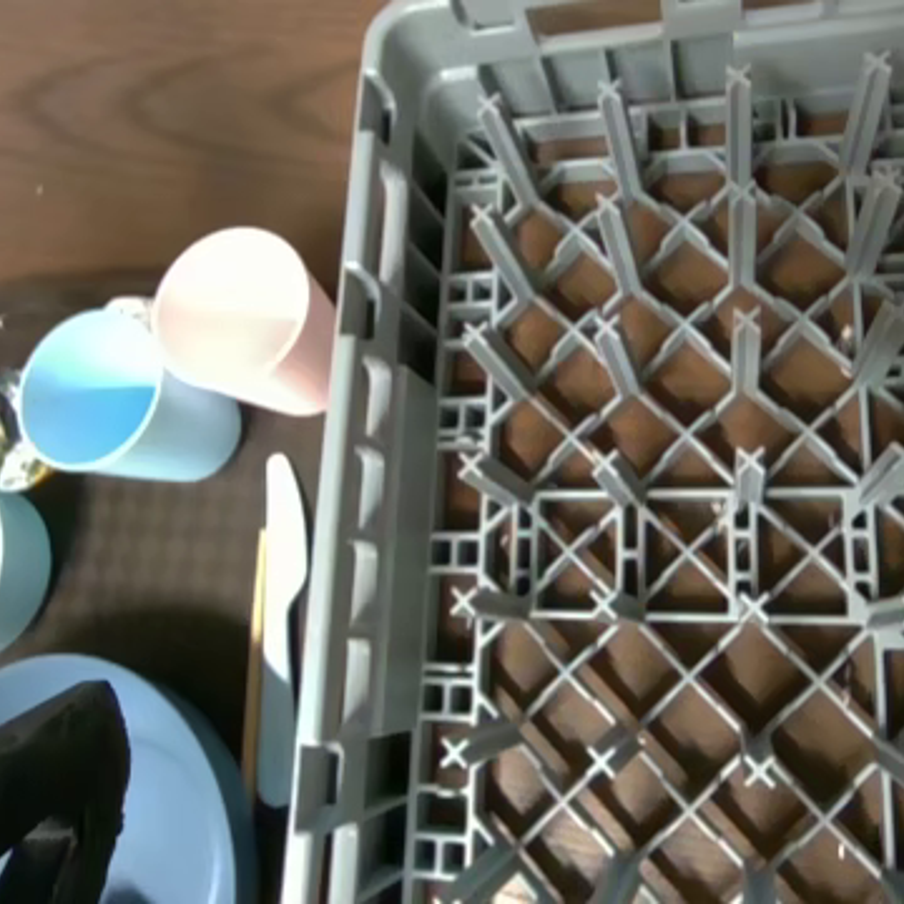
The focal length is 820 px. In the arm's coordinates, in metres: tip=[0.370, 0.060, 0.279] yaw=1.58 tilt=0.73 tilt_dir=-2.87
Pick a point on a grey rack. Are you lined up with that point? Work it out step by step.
Grey rack: at (844, 413)
Spot straight below the gripper: (691, 692)
Error right in the picture ≈ 0.073 m
Error up in the picture ≈ 0.122 m
Picture right, in the arm's axes = (cos(yaw), sin(yaw)) = (cos(1.58), sin(1.58)) = (-0.009, 1.000)
Picture up, in the arm's axes = (-sin(yaw), cos(yaw)) = (-1.000, -0.009)
Move = error right · picture right + error up · picture up = 0.073 · (-0.009, 1.000) + 0.122 · (-1.000, -0.009) = (-0.123, 0.072) m
Goal = tip + move = (0.370, 0.060) + (-0.123, 0.072) = (0.247, 0.132) m
Distance to move = √((-0.123)² + 0.072²) = 0.143 m
Lined up (within 0.02 m)? 0.143 ≥ 0.02, so no
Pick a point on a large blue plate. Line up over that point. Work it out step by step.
Large blue plate: at (187, 844)
Spot straight below the gripper: (691, 692)
Error right in the picture ≈ -0.243 m
Error up in the picture ≈ -0.075 m
Picture right, in the arm's axes = (cos(yaw), sin(yaw)) = (cos(1.58), sin(1.58)) = (-0.009, 1.000)
Picture up, in the arm's axes = (-sin(yaw), cos(yaw)) = (-1.000, -0.009)
Move = error right · picture right + error up · picture up = -0.243 · (-0.009, 1.000) + (-0.075) · (-1.000, -0.009) = (0.077, -0.242) m
Goal = tip + move = (0.370, 0.060) + (0.077, -0.242) = (0.447, -0.182) m
Distance to move = √(0.077² + (-0.242)²) = 0.254 m
Lined up already (within 0.02 m)? 0.254 ≥ 0.02, so no
